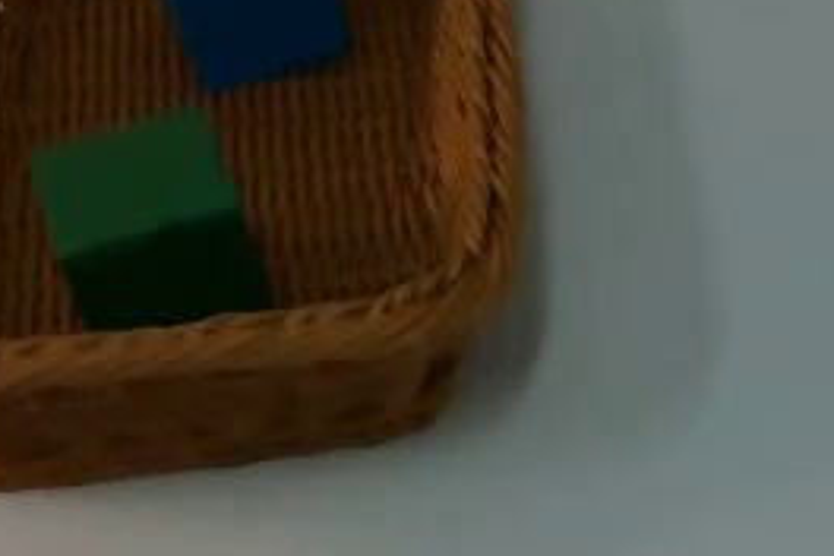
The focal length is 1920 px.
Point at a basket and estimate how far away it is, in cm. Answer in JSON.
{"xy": [4, 26], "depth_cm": 63.7}
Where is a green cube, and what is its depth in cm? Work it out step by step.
Location: (137, 200)
Edges: (54, 253), (237, 204)
Apparent size = sqrt((237 - 54)^2 + (253 - 204)^2) = 189 px
Real size ≈ 4.8 cm
Depth = focal length * real size / apparent size = 1920 * 4.8 / 189 = 48.8 cm
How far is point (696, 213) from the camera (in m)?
0.587
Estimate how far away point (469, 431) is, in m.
0.533
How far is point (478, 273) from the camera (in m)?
0.475
